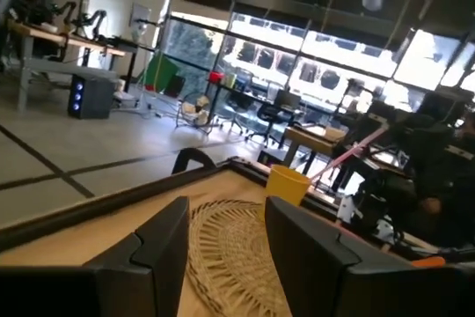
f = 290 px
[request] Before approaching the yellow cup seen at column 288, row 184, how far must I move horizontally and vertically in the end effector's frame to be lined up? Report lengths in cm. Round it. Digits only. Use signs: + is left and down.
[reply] [-14, 16]
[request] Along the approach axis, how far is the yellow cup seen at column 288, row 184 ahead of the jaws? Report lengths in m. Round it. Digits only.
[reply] 0.38
